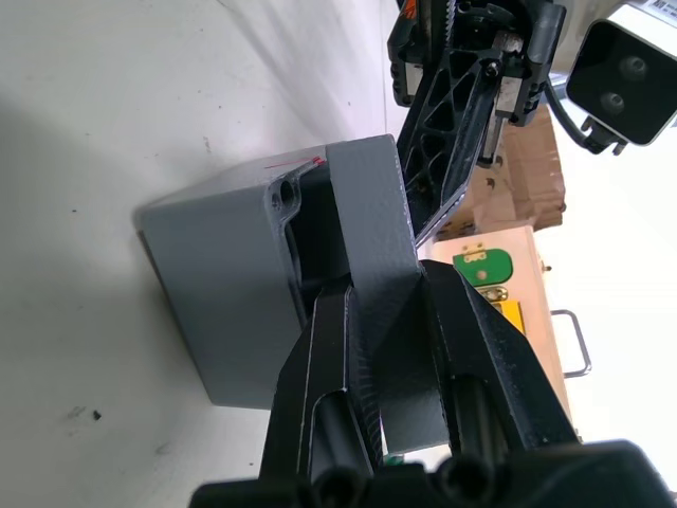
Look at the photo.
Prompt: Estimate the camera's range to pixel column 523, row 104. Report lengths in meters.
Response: about 0.158 meters

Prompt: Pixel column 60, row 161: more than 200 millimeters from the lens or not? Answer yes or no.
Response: no

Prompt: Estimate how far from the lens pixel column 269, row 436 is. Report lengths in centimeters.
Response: about 6.2 centimeters

